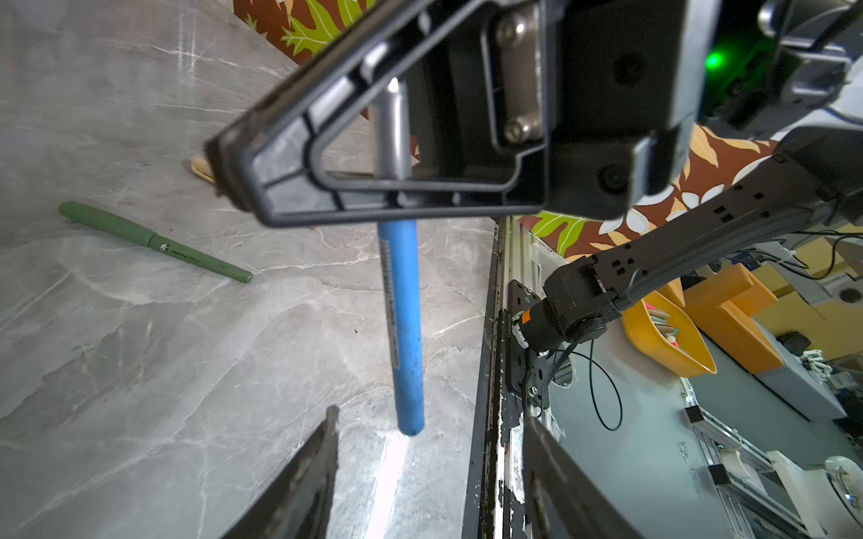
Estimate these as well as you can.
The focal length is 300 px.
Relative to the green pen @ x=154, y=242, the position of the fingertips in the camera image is lower.
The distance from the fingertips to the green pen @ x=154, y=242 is 29 cm.
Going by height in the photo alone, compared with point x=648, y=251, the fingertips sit lower.
